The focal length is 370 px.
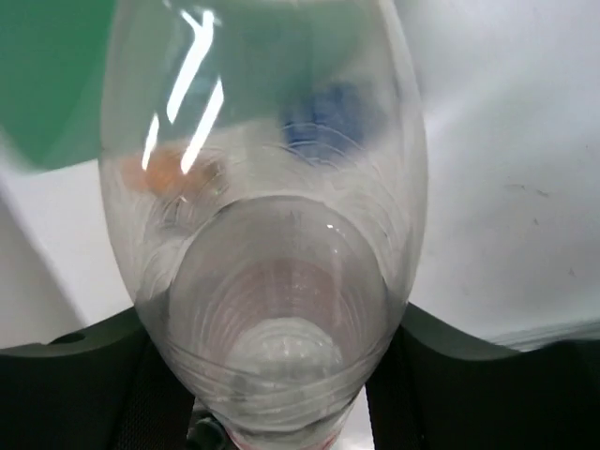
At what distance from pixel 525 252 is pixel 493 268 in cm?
3.2

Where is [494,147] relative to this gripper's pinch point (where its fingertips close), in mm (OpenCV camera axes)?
(180, -91, 175)

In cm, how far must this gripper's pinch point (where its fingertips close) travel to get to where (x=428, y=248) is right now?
27.5

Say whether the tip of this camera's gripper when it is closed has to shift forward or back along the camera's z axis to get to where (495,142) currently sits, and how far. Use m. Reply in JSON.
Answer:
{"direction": "forward", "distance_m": 0.174}

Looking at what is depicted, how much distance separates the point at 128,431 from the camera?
7.3 cm

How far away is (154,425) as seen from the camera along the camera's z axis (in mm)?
84

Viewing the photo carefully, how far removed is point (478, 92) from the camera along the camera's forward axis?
0.32m

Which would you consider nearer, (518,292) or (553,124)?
(553,124)

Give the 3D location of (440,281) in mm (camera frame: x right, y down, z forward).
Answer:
(150, 55, 392)

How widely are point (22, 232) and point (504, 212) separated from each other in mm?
973

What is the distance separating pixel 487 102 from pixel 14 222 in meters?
0.98

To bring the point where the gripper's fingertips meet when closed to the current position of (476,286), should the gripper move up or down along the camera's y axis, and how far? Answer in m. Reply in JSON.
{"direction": "down", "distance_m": 0.041}

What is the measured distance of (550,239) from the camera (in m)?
0.33

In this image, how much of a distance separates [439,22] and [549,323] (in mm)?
299

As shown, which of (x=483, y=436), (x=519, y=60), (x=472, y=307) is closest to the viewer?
(x=483, y=436)

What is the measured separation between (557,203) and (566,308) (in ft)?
0.34

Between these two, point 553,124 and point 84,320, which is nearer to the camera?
point 553,124

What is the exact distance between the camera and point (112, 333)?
80 mm

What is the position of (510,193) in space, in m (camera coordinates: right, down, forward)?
(0.191, -0.034, 0.331)

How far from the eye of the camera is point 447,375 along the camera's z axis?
2.04 inches

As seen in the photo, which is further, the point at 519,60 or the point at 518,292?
the point at 518,292

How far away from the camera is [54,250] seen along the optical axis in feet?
2.53

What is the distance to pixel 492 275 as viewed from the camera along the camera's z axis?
14.31 inches

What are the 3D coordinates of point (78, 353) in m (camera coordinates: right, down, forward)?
(-0.038, 0.021, 0.061)

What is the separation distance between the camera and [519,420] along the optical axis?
41 mm

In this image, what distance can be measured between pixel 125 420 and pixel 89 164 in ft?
2.12

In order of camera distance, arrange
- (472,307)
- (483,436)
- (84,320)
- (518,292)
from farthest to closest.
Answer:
(84,320) → (472,307) → (518,292) → (483,436)
